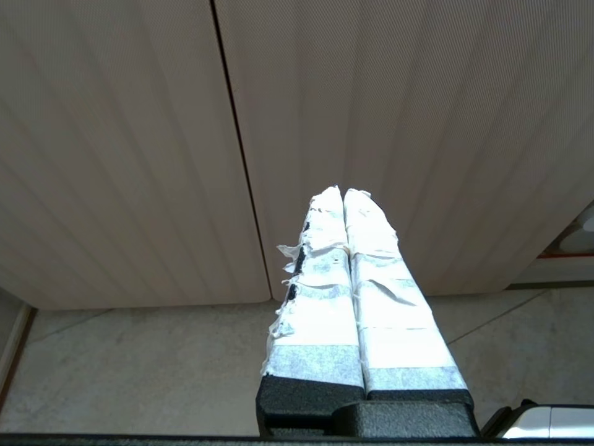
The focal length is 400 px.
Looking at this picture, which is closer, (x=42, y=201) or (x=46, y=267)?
(x=42, y=201)

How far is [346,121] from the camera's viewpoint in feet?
1.211

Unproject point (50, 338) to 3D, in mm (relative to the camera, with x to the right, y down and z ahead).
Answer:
(-469, 221, 773)

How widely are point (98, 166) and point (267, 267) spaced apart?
28.7 centimetres

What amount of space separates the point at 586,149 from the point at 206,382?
66.5cm

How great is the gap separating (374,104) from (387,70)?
34 millimetres

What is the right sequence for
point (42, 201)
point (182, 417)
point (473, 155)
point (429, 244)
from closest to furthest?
1. point (473, 155)
2. point (42, 201)
3. point (429, 244)
4. point (182, 417)

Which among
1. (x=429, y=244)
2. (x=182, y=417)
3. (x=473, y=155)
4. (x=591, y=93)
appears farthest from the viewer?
(x=182, y=417)

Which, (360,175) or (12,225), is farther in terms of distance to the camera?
(12,225)

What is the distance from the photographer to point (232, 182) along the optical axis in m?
0.441

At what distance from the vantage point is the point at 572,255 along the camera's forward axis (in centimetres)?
71.6

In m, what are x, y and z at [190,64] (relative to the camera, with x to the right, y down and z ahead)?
(-0.082, -0.123, 0.317)

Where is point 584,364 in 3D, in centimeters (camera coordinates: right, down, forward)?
(52.7, 26.0, 71.2)

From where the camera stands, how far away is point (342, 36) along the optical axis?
29.9cm

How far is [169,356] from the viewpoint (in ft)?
2.449

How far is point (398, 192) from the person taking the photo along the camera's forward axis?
1.526ft

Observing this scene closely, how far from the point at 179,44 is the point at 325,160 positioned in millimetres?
176

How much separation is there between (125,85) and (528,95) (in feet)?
1.131

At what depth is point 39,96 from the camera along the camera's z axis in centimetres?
34.2

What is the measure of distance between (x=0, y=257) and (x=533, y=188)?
0.712 meters

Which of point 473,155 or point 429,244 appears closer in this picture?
point 473,155

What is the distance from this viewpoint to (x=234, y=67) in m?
0.319

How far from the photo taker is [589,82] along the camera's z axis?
33.8 cm
